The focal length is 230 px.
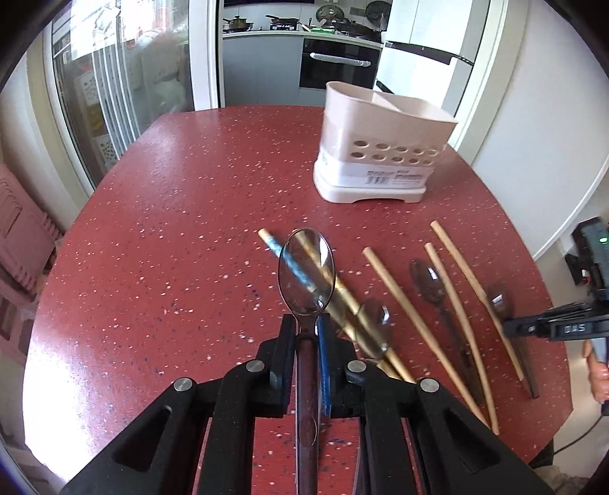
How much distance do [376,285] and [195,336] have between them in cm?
17.0

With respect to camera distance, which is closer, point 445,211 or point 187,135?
point 445,211

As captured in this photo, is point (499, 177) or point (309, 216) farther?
point (499, 177)

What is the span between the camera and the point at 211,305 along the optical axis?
19.1cm

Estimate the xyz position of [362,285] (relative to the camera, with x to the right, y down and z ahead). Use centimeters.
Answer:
(5.2, 2.4, 21.7)

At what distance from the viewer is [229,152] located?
0.33 meters

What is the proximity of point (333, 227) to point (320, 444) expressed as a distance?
0.21 meters

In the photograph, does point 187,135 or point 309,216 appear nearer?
point 309,216

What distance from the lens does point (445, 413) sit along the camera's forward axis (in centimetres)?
5.2

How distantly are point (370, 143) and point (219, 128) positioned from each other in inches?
12.85

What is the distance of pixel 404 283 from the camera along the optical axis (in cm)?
22.2

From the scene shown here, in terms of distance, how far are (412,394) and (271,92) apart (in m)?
2.09

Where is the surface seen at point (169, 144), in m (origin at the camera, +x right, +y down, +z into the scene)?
(-0.262, -0.220, 0.351)

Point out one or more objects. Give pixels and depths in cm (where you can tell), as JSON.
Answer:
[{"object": "clear spoon", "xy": [306, 266]}, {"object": "red table", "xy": [171, 236], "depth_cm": 22.9}, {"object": "utensil holder", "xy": [380, 144], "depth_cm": 21.5}]

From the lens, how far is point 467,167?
0.41m

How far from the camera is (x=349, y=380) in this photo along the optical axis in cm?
7.5

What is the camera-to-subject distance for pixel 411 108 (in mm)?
238

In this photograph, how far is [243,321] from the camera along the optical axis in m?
0.19
